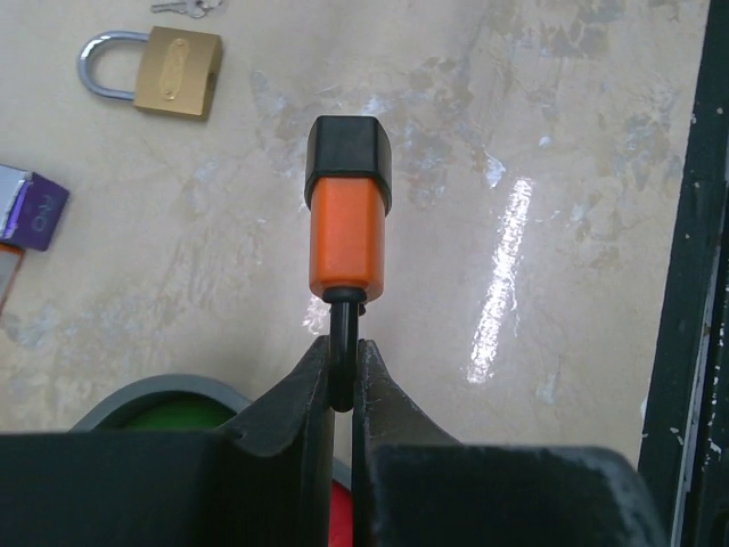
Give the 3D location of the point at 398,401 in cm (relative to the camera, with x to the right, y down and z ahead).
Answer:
(0.5, 2.6, 9.2)

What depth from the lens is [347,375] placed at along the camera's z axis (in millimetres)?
111

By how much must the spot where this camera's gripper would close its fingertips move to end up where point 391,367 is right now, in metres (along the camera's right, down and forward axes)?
(0.021, 0.037, 0.153)

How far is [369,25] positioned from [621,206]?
23.8 cm

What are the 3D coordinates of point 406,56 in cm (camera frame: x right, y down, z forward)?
(2.7, -17.2, 34.4)

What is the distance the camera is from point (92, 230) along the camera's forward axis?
312 millimetres

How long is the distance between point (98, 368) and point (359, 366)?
258 mm

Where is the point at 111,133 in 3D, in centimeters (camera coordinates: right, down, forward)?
(-19.3, -10.6, 32.6)

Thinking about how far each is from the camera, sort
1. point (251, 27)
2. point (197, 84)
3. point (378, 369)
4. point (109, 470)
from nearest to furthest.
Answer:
point (109, 470)
point (378, 369)
point (197, 84)
point (251, 27)

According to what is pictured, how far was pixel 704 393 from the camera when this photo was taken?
0.306m

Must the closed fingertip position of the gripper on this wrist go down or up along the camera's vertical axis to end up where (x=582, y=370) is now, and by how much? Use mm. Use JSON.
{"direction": "down", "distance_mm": 40}

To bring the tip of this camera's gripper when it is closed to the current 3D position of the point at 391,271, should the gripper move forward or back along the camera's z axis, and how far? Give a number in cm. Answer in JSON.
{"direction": "forward", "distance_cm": 16.5}

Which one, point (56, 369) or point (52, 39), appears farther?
point (52, 39)

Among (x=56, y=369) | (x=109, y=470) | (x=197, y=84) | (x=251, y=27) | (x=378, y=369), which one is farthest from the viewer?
(x=251, y=27)

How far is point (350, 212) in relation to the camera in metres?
0.109

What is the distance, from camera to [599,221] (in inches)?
12.78

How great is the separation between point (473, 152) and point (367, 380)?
26.7cm

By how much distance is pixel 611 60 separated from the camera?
1.145ft

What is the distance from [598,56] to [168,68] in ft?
1.084

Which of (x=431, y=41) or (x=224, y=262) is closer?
(x=224, y=262)

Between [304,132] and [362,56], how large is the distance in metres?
0.078

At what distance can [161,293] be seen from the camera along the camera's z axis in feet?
1.003

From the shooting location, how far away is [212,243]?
0.313 metres

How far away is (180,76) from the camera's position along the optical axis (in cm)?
31.8

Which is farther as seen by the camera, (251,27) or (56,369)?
(251,27)

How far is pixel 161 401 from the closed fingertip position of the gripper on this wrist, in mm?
152

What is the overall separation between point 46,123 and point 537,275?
0.377 metres
